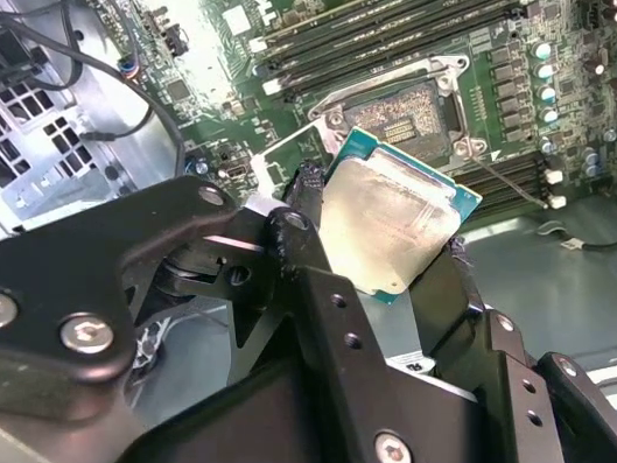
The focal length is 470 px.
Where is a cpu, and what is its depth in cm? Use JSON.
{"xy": [385, 215], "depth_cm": 14.0}
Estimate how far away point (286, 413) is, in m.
0.068
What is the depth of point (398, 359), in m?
0.273
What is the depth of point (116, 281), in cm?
7.0
